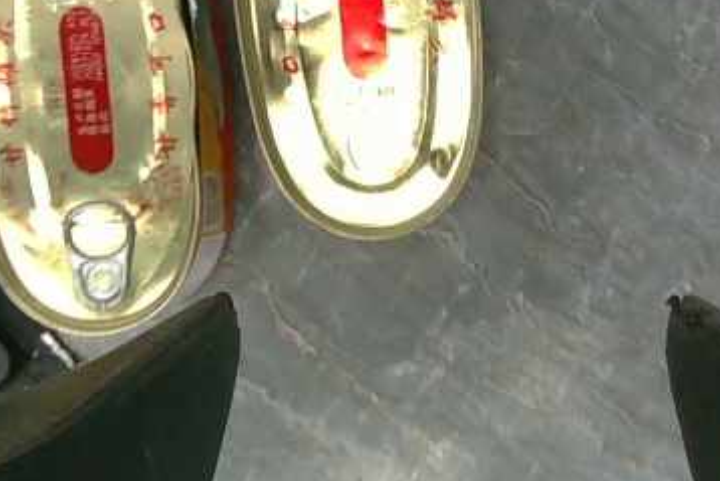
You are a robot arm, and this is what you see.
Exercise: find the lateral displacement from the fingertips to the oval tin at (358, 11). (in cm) Left: 2.7 cm.
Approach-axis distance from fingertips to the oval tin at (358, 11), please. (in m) 0.119 m.
